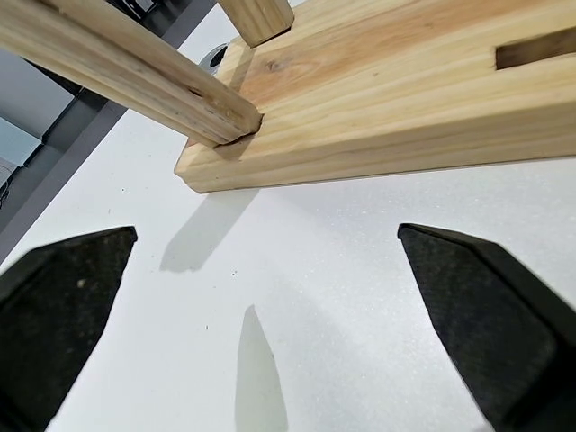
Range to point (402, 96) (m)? 0.119 m
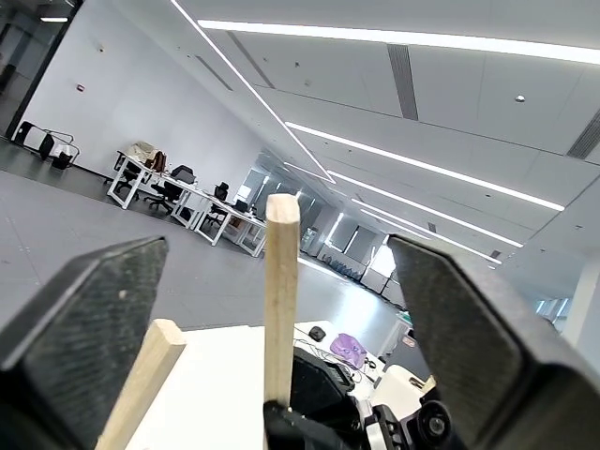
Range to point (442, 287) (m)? 0.067 m
